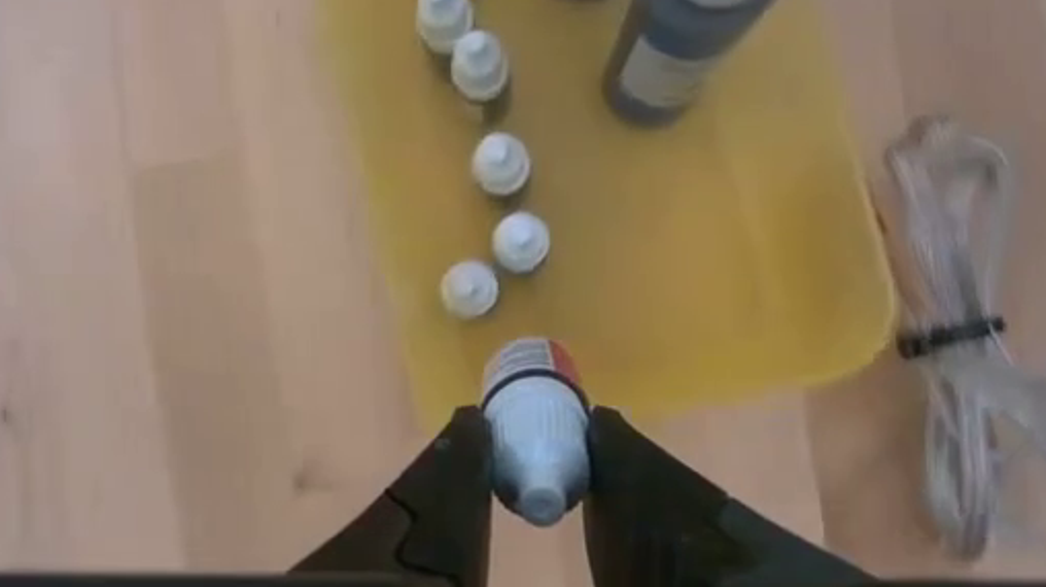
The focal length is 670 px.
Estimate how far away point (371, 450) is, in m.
0.249
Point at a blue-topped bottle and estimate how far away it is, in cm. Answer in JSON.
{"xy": [694, 15], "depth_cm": 15.4}
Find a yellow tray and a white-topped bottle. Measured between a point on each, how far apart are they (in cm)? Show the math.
Yellow tray: pixel (711, 287), depth: about 24.2 cm
White-topped bottle: pixel (519, 242), depth: about 22.2 cm
Offset across the image: about 7.2 cm
Depth offset = 24.2 - 22.2 = 2.0 cm
Total distance = sqrt(offset across the image^2 + depth offset^2) = sqrt(7.2^2 + 2.0^2) = 7.5 cm
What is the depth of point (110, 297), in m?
0.256
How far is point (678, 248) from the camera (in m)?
0.243
